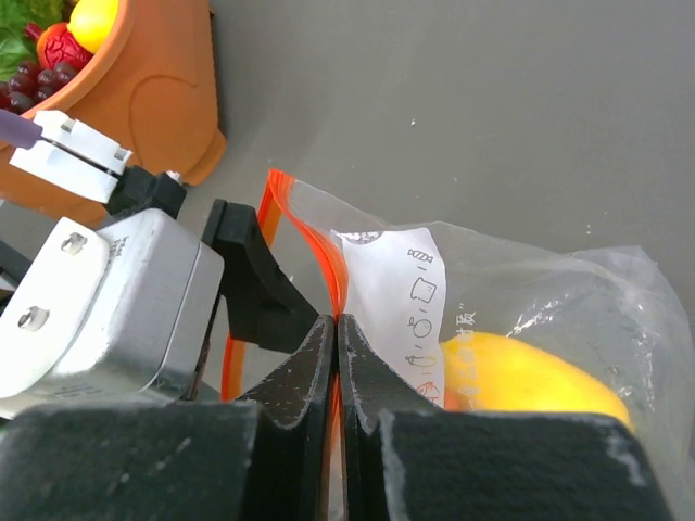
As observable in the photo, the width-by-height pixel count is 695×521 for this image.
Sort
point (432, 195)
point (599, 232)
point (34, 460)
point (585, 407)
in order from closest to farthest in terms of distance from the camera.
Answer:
point (34, 460)
point (585, 407)
point (599, 232)
point (432, 195)

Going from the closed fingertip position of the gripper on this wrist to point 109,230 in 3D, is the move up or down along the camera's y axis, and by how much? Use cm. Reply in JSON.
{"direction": "up", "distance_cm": 2.8}

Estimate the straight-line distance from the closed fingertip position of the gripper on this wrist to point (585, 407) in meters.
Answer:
0.176

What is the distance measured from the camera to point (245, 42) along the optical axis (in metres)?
0.543

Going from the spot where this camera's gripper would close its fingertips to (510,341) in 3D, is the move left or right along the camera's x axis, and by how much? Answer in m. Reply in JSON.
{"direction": "right", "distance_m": 0.108}

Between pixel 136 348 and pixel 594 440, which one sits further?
pixel 136 348

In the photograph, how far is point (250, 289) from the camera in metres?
0.199

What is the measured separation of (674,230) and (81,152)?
339 mm

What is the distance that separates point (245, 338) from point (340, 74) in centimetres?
33.4

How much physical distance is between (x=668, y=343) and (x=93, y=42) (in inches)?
20.56

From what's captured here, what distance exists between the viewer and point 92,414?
33mm

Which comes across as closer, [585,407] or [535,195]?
[585,407]

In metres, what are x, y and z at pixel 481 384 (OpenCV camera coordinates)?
(0.077, 0.069, 0.244)

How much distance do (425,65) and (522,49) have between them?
0.295 ft

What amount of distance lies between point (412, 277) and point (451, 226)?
0.578ft

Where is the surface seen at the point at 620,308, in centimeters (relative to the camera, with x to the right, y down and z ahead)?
(17.6, 2.9, 27.1)

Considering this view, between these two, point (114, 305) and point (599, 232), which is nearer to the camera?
point (114, 305)

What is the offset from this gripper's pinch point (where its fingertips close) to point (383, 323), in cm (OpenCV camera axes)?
(1.9, 0.5, 3.0)

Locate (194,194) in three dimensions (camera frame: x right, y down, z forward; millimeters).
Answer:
(-173, -79, 481)

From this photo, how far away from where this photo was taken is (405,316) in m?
0.180

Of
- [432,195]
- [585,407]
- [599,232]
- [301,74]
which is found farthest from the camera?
[301,74]

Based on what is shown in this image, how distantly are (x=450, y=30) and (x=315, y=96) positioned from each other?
15.2 cm

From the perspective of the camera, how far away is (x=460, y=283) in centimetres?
31.6

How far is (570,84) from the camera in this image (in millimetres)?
351

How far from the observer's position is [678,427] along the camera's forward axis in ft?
0.801

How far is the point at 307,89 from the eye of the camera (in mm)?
470

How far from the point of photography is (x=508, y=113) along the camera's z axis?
0.364 meters
